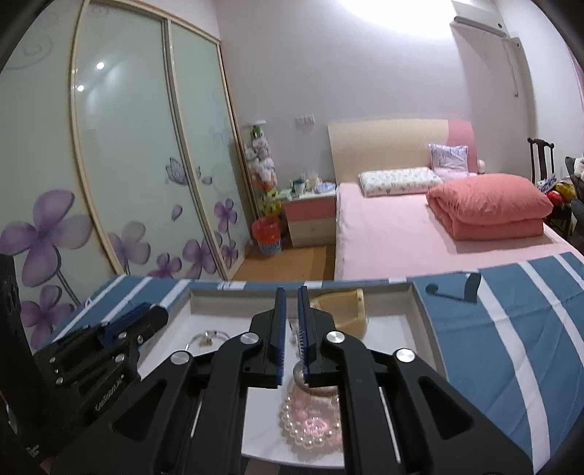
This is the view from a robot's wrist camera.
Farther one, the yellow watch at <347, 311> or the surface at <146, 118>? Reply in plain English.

The more distant is the surface at <146, 118>.

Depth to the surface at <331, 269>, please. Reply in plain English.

165.6 centimetres.

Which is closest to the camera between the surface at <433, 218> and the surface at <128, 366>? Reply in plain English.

It looks like the surface at <128, 366> is nearer.

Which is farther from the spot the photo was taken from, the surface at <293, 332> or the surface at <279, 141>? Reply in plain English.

I'd go with the surface at <279, 141>.

